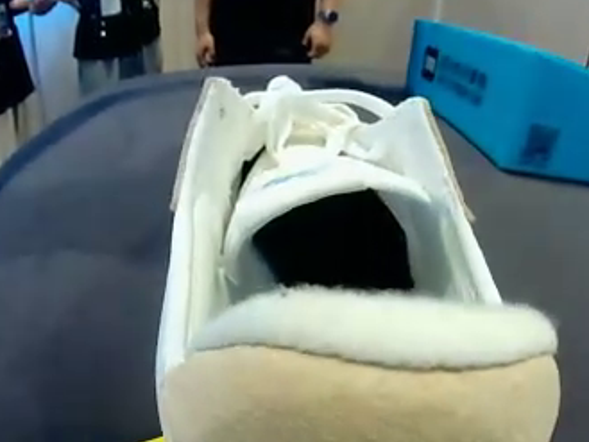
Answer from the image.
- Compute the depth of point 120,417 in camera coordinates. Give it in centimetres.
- In camera coordinates, point 120,417 has a depth of 13.8 centimetres.
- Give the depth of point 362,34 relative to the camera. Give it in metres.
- The camera sees point 362,34 at a depth of 1.548 metres.
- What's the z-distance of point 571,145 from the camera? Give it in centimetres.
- The distance between the lens and point 571,145 is 34.2 centimetres.
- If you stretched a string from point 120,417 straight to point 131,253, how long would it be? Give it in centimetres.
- The 3D distance between point 120,417 and point 131,253 comes to 12.2 centimetres.
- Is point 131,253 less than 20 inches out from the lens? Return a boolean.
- True
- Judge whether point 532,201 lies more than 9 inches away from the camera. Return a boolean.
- True
